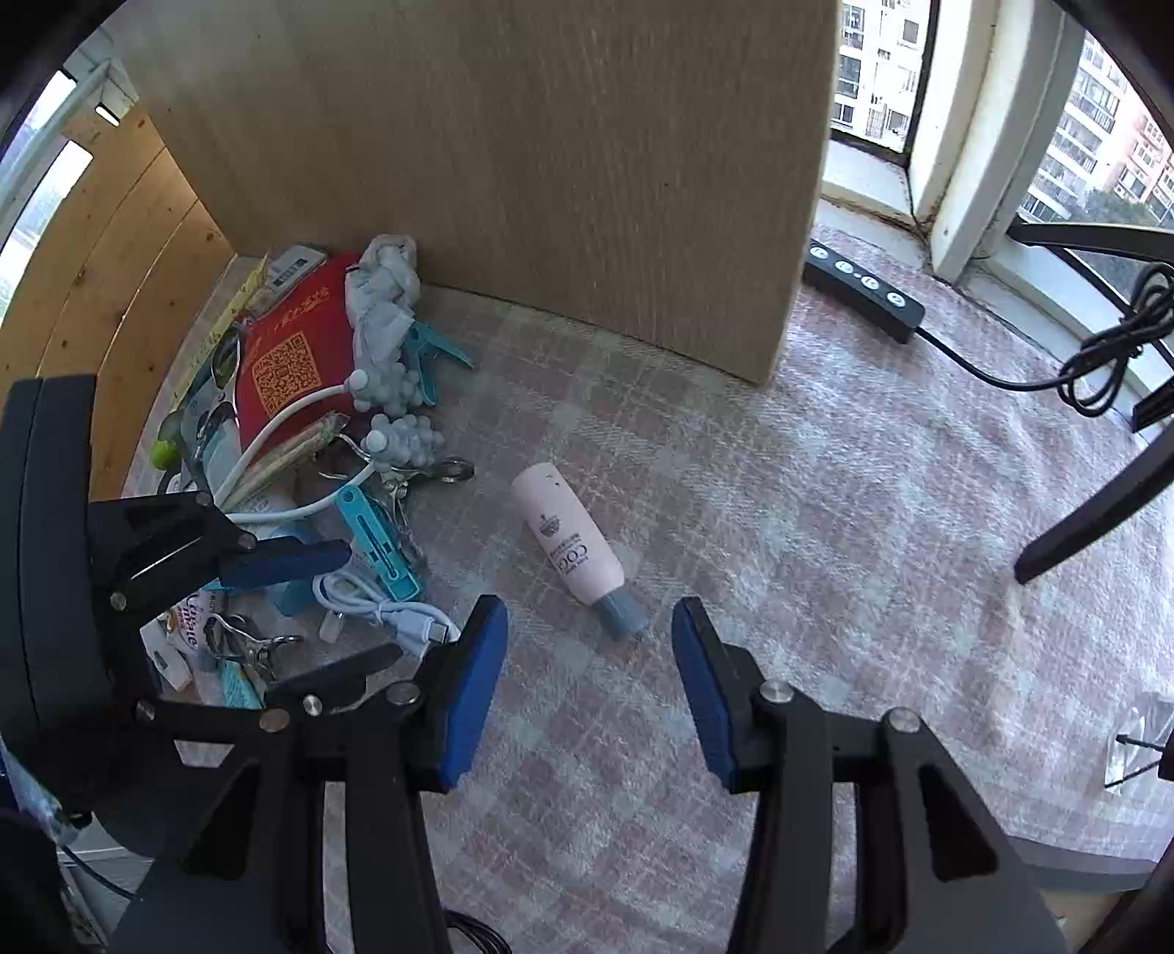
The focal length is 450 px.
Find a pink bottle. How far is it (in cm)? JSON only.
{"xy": [560, 521], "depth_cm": 15.7}
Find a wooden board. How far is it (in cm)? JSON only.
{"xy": [613, 164], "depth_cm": 11.1}
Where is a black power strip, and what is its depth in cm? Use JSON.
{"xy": [837, 276], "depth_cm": 15.7}
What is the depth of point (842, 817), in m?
0.12
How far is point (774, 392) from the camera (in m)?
0.17
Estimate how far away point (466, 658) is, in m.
0.09
